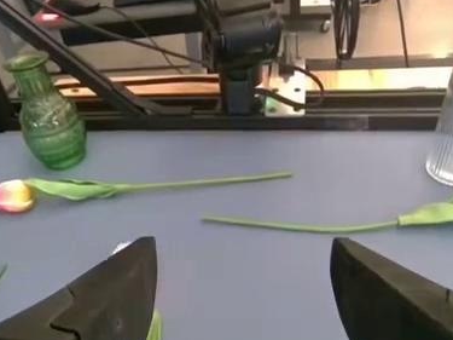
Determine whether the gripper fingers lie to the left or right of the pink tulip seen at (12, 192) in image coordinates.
right
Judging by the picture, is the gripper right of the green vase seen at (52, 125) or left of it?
right
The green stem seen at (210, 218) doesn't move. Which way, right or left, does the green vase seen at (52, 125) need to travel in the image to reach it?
right
